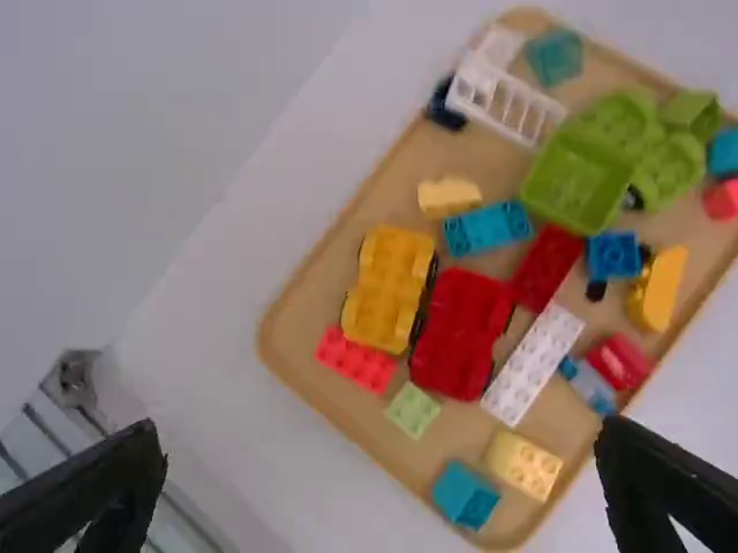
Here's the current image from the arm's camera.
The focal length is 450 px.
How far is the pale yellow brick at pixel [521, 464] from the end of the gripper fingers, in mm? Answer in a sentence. Measured at the fingertips, my distance to the pale yellow brick at pixel [521, 464] is 275 mm.
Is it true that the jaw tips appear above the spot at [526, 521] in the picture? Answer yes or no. Yes.
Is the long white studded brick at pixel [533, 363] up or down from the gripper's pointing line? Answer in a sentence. For pointing at the long white studded brick at pixel [533, 363], the required vertical shift in the gripper's own frame is down.
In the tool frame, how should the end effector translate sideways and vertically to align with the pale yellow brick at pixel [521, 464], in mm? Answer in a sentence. In gripper coordinates, pointing the fingers straight at the pale yellow brick at pixel [521, 464] calls for a shift of 104 mm to the right and 193 mm down.
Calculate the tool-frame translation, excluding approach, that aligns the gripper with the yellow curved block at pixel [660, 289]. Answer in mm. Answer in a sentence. Aligning the claw with the yellow curved block at pixel [660, 289] in the tool frame takes 198 mm to the right and 72 mm down.
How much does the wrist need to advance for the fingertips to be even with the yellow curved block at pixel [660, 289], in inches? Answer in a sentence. Measured along the approach axis, the fingertips are short of the yellow curved block at pixel [660, 289] by 8.3 in.
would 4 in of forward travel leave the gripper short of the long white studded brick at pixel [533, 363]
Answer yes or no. Yes.
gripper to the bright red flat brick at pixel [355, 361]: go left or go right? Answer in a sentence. The side of the gripper that the bright red flat brick at pixel [355, 361] is on is the left.
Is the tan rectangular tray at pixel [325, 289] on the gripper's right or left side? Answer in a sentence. With the gripper as reference, the tan rectangular tray at pixel [325, 289] sits to the left.
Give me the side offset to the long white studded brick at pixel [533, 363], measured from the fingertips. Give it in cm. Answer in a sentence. Compared with the fingertips, the long white studded brick at pixel [533, 363] sits off to the side by 11.7 cm to the right.
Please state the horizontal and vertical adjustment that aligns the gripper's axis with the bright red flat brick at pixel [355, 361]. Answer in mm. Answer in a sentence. The alignment correction needed for the bright red flat brick at pixel [355, 361] in the gripper frame is 19 mm to the left and 148 mm down.
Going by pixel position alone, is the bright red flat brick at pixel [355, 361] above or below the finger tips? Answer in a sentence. The bright red flat brick at pixel [355, 361] appears above the finger tips in the picture.
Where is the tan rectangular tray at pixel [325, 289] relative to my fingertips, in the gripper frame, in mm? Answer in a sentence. The TCP reaches the tan rectangular tray at pixel [325, 289] after a tool-frame translation of 47 mm to the left, 106 mm down and 277 mm forward.
